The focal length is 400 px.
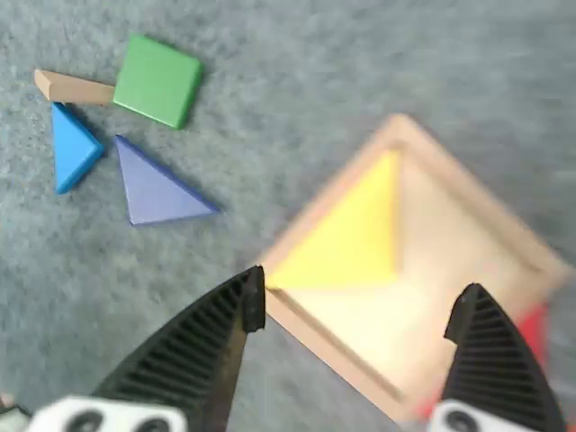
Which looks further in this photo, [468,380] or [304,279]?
[304,279]

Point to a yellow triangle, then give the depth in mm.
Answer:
(346, 238), 215 mm

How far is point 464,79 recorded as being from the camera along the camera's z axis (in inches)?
7.98

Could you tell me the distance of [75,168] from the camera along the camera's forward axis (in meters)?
0.21

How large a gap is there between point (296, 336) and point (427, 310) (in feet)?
0.24

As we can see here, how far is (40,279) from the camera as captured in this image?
0.24 meters

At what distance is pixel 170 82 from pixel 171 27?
0.097 ft

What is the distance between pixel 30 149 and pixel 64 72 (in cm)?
4.8

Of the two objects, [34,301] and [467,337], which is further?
[34,301]

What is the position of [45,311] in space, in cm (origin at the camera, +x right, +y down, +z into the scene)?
(-14.7, 5.6, 23.9)

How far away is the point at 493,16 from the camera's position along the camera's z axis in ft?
0.65

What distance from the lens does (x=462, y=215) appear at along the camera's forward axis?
212 mm

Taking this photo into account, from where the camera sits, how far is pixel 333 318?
0.22m

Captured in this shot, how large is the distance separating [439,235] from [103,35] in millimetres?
202

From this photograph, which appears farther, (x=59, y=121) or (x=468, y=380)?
(x=59, y=121)

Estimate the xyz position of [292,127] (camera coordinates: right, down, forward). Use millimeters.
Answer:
(-2, -47, 212)

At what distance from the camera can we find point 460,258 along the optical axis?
0.21 m

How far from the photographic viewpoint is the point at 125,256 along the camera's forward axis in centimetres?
22.9
